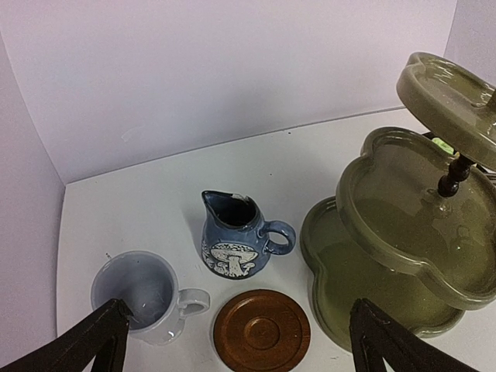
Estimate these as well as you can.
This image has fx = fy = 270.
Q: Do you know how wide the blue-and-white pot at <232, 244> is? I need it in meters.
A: approx. 0.113 m
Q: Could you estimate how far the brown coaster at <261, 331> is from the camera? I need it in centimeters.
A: approx. 26.8 cm
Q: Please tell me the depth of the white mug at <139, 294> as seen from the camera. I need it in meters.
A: approx. 0.265 m
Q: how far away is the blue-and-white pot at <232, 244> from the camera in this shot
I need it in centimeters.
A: approx. 29.1 cm
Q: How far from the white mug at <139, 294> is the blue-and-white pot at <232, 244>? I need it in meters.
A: approx. 0.122 m
